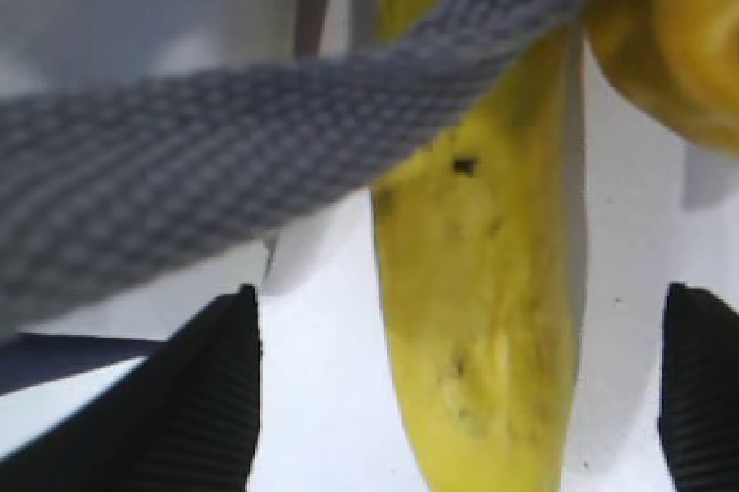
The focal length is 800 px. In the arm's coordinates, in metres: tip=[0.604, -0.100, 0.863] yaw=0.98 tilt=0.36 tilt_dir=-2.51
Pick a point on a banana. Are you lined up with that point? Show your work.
Banana: pixel (484, 335)
Where the gripper would land: (455, 343)
Offset right in the image ~ 0.005 m
Offset up in the image ~ 0.002 m
Image right, in the arm's axes = (cos(yaw), sin(yaw)) = (cos(0.98), sin(0.98)) = (0.557, 0.830)
Image up, in the arm's axes = (-sin(yaw), cos(yaw)) = (-0.830, 0.557)
Move = offset right * image right + offset up * image up = 0.005 * (0.557, 0.830) + 0.002 * (-0.830, 0.557) = (0.001, 0.005) m
Goal = tip + move = (0.604, -0.100) + (0.001, 0.005) = (0.605, -0.095) m
Length of the move = sqrt(0.001**2 + 0.005**2) = 0.005 m
Lined up (within 0.02 m)? 0.005 < 0.02, so yes
